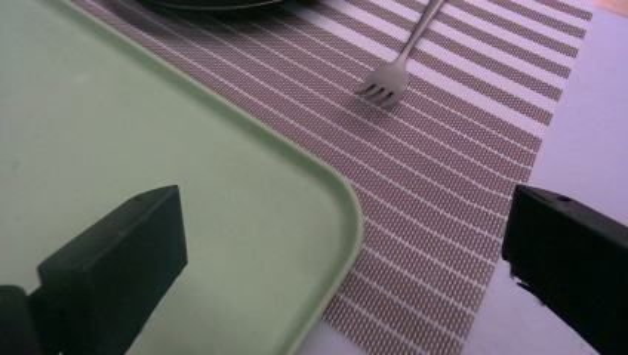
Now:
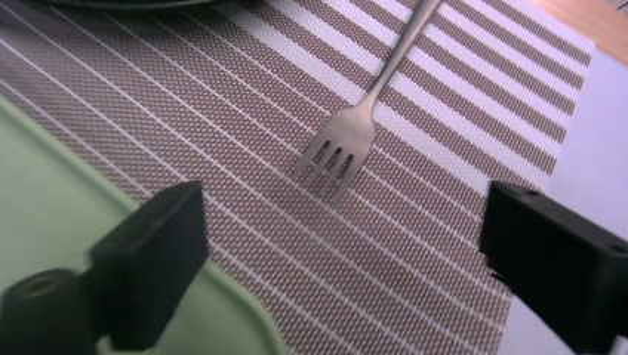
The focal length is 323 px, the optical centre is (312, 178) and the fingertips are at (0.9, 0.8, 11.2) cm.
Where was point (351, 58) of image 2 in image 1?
[386, 32]
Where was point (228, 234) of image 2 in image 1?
[304, 140]
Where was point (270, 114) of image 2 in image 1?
[330, 71]
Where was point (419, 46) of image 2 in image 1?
[439, 19]
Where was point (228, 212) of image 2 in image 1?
[303, 128]
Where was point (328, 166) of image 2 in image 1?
[374, 101]
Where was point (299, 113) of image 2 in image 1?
[352, 70]
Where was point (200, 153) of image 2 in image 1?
[282, 94]
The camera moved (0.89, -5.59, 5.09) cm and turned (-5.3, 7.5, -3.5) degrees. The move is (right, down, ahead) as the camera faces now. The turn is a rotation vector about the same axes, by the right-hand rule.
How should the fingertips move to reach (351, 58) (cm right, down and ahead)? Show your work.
Match in image 1: (386, 32)
Lens distortion: small
Without the rotation = (386, 32) rotated by (5.3, -7.5, 3.5) degrees = (355, 2)
Disparity in y = 2 - 58 = -56 px
Pixels from centre = 2 - 178 = -176 px
Depth = (focal length × move down - pixels from centre × move ahead) / disparity = (323 × (-5.59) - (-176) × 5.09) / (-56) = (-1805.57 - (-895.84)) / (-56) = -909.73 / (-56) = 16.2 cm
Right of the camera = (x - centre x) × depth / focal length = (351 - 312) × 16.2 / 323 = 2.0 cm
Down from the camera = (y - centre y) × depth / focal length = (58 - 178) × 16.2 / 323 = -6.0 cm
Offset = (right, down, depth) - fingertips = (2.0, -6.0, 16.2) - (0.9, 0.8, 11.2) = (1.1, -6.8, 5.0) cm
Between the fingers? no
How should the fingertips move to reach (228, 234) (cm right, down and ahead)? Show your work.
Match in image 1: (304, 140)
Lens distortion: small
Without the rotation = (304, 140) rotated by (5.3, -7.5, 3.5) degrees = (264, 107)
Disparity in y = 107 - 234 = -127 px
Pixels from centre = 107 - 178 = -71 px
Depth = (focal length × move down - pixels from centre × move ahead) / disparity = (323 × (-5.59) - (-71) × 5.09) / (-127) = (-1805.57 - (-361.39)) / (-127) = -1444.18 / (-127) = 11.4 cm
Right of the camera = (x - centre x) × depth / focal length = (228 - 312) × 11.4 / 323 = -3.0 cm
Down from the camera = (y - centre y) × depth / focal length = (234 - 178) × 11.4 / 323 = 2.0 cm
Offset = (right, down, depth) - fingertips = (-3.0, 2.0, 11.4) - (0.9, 0.8, 11.2) = (-3.9, 1.2, 0.2) cm
Between the fingers? maybe
